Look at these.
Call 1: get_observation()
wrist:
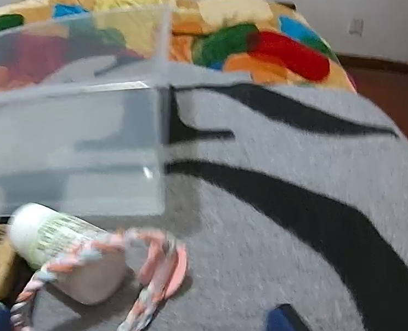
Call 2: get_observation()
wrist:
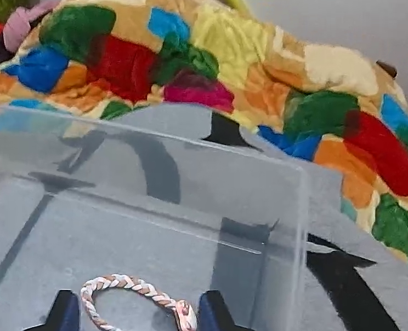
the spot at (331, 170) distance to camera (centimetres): 46.3
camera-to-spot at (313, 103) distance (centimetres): 63.2
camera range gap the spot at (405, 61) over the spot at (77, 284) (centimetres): 123.5
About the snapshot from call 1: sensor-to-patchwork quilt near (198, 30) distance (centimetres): 72.8
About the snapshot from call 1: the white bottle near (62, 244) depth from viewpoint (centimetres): 11.5
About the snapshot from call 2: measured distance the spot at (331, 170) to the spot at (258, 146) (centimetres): 12.7
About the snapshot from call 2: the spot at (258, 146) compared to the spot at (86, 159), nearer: spot at (86, 159)
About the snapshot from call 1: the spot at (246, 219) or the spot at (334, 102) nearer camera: spot at (246, 219)
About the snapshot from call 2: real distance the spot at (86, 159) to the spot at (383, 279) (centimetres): 25.4
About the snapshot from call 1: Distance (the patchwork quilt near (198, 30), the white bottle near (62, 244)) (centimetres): 70.0
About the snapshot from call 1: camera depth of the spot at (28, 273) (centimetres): 13.2
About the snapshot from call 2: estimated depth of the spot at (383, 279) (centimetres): 23.8
